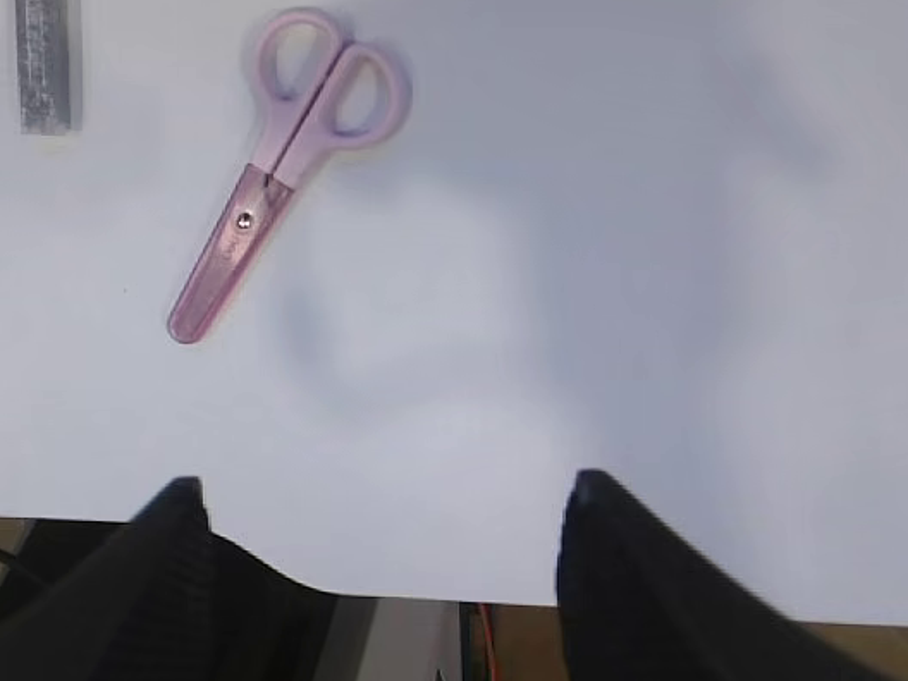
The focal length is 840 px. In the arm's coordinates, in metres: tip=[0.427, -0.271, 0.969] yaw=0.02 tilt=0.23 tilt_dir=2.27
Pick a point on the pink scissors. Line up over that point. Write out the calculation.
Pink scissors: at (274, 155)
Going straight down, the gripper lands at: (445, 271)
Error right in the picture ≈ -0.059 m
Error up in the picture ≈ 0.039 m
Picture right, in the arm's axes = (cos(yaw), sin(yaw)) = (cos(0.02), sin(0.02)) = (1.000, 0.020)
Picture up, in the arm's axes = (-sin(yaw), cos(yaw)) = (-0.020, 1.000)
Move = error right × picture right + error up × picture up = -0.059 × (1.000, 0.020) + 0.039 × (-0.020, 1.000) = (-0.060, 0.038) m
New position = tip + move = (0.427, -0.271) + (-0.060, 0.038) = (0.367, -0.233) m
Distance to move = √((-0.060)² + 0.038²) = 0.071 m
Lined up before moving (within 0.02 m)? 0.071 ≥ 0.02, so no
